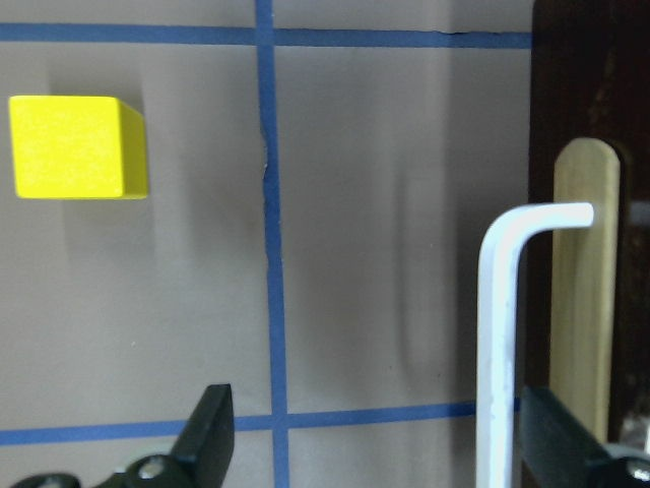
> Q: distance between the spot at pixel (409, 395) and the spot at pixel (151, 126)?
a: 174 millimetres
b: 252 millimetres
b
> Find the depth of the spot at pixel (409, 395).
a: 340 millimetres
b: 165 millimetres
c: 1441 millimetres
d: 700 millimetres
a
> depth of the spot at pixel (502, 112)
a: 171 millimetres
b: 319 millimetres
b
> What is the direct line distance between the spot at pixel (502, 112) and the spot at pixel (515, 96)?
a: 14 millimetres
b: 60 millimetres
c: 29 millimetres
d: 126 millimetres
a
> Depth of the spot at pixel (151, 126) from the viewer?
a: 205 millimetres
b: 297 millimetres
b
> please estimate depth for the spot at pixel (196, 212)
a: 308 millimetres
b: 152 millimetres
a
